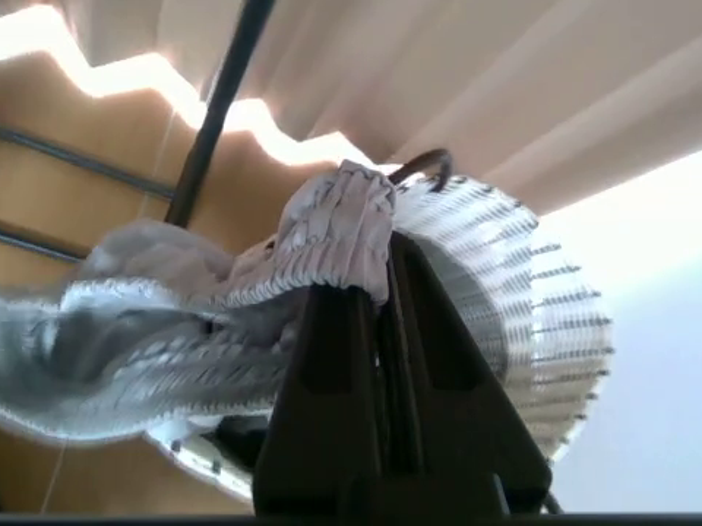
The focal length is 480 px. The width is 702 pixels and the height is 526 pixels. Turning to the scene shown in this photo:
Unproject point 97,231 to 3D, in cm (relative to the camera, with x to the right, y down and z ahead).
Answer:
(-39.9, -4.9, 72.9)

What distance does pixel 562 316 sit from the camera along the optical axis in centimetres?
58.9

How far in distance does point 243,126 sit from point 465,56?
1.350ft

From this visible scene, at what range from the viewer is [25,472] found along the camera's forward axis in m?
0.631

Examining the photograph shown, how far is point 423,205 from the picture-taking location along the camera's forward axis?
603 mm

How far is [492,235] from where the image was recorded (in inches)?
23.24

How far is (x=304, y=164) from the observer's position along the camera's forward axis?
3.052ft

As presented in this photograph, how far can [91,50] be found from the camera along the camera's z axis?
710mm

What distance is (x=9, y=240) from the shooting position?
66.1cm

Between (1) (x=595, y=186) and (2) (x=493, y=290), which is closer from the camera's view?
(2) (x=493, y=290)

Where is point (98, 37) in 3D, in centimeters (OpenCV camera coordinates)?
(-37.5, -33.7, 68.8)

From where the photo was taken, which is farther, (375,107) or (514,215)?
(375,107)

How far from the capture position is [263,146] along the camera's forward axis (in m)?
0.885

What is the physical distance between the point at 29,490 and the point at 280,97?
0.704 meters

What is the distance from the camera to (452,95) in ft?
2.605

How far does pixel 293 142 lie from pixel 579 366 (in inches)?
24.56

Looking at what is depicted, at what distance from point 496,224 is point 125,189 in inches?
22.42

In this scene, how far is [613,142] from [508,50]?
0.323 meters

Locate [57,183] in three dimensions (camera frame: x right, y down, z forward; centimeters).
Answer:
(-44.3, -12.0, 69.7)

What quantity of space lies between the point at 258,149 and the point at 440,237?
0.420m

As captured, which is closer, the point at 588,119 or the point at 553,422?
the point at 553,422
